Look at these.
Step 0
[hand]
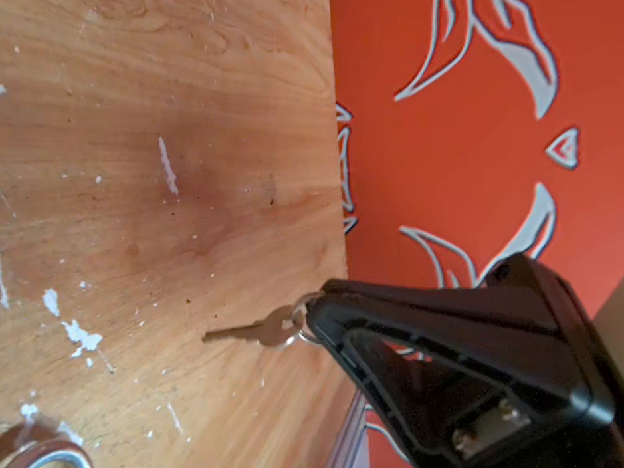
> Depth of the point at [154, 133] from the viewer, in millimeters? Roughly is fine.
I'd estimate 208 mm.
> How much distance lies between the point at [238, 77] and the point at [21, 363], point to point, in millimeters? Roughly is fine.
Just about 223 mm.
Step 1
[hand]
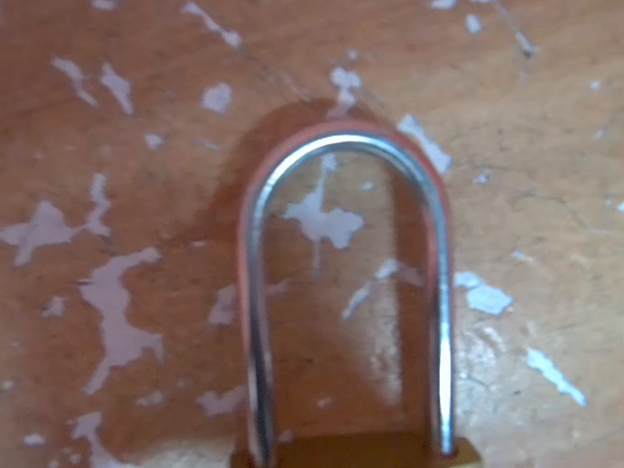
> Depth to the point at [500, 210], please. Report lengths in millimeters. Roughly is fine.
It's roughly 110 mm from the lens.
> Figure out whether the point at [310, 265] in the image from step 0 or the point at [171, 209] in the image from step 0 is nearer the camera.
That's the point at [171, 209] in the image from step 0.
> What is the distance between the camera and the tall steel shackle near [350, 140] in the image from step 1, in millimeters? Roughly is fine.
About 98 mm from the camera.
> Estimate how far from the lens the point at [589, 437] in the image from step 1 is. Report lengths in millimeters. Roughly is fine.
It's 121 mm away.
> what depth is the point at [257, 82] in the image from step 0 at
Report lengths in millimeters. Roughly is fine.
About 333 mm from the camera.
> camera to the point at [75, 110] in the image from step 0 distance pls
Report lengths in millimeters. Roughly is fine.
Close to 160 mm.
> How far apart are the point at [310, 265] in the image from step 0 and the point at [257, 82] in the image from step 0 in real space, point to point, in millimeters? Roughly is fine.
It's about 178 mm.
